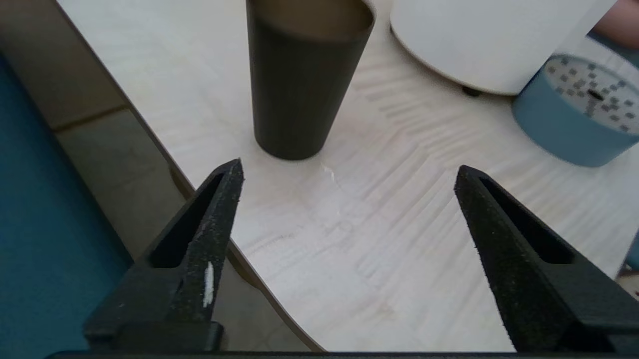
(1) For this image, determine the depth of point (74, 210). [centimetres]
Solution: 56.0 cm
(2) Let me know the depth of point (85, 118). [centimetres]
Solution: 127.6 cm
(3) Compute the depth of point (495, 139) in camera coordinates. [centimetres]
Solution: 35.2 cm
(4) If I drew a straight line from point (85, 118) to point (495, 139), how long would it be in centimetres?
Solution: 148.0 cm
